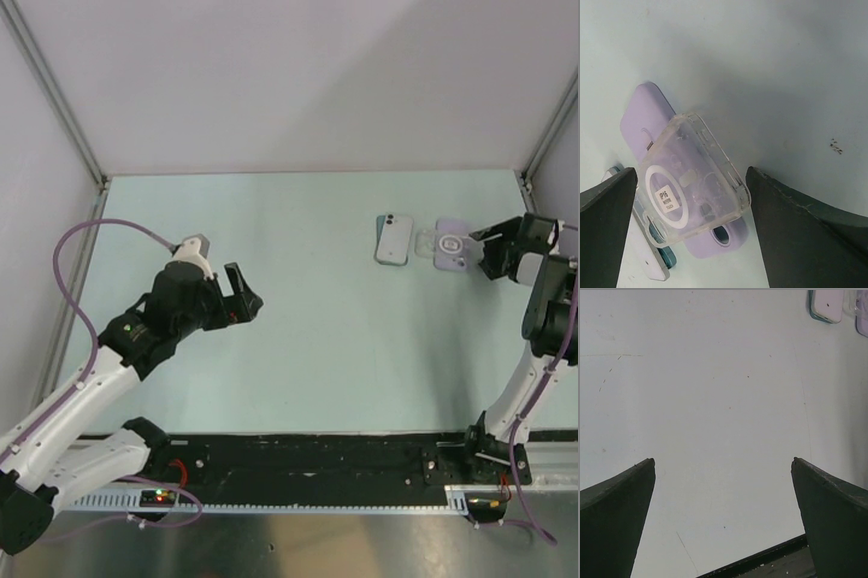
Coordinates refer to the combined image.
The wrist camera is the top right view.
Suppose you drive the end effector forward by 15 centimetres. Would you still come up short of the purple case at (645, 114)? Return a boolean.
Answer: false
Is the purple case at (645, 114) found on the right side of the jaws from the camera's view? Return a boolean.
Answer: false
